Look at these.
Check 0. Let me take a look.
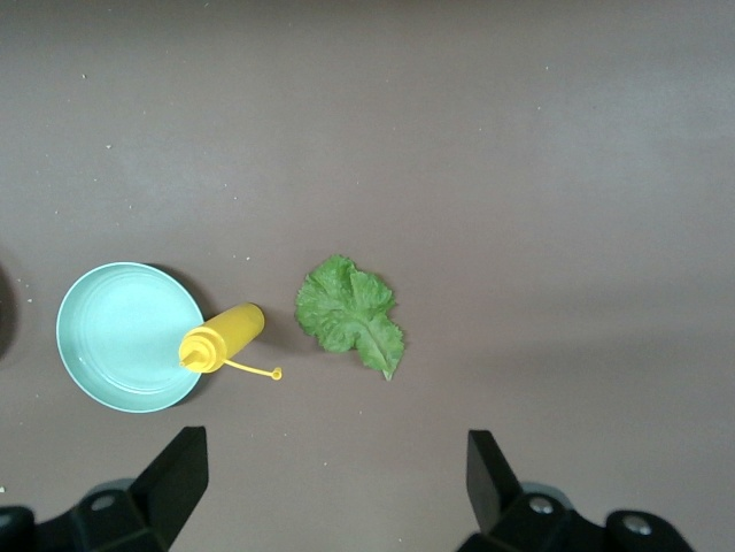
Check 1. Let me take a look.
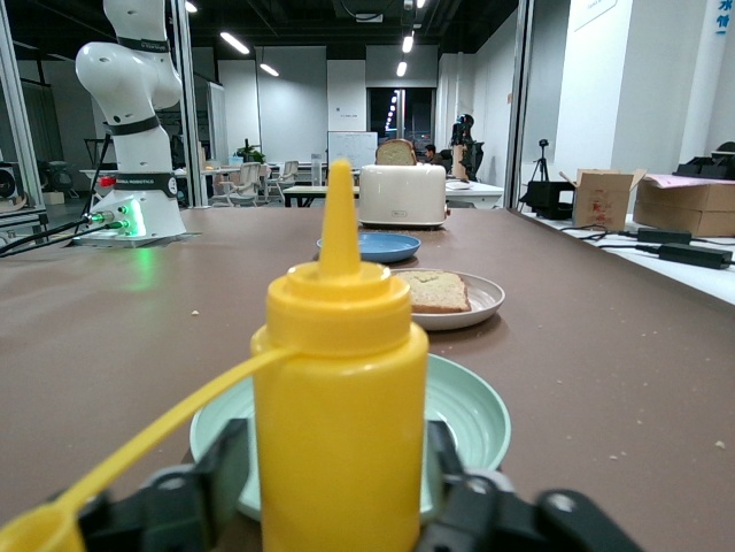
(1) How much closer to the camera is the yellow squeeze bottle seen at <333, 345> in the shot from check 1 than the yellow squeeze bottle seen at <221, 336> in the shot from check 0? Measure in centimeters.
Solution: 34.6 cm
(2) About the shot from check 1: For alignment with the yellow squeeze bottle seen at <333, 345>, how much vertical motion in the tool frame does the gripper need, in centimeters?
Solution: up 5.2 cm
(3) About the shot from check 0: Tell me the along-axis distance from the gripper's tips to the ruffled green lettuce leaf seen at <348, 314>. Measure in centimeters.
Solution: 39.3 cm
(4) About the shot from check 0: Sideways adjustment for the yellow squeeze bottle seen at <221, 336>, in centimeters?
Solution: left 13.6 cm
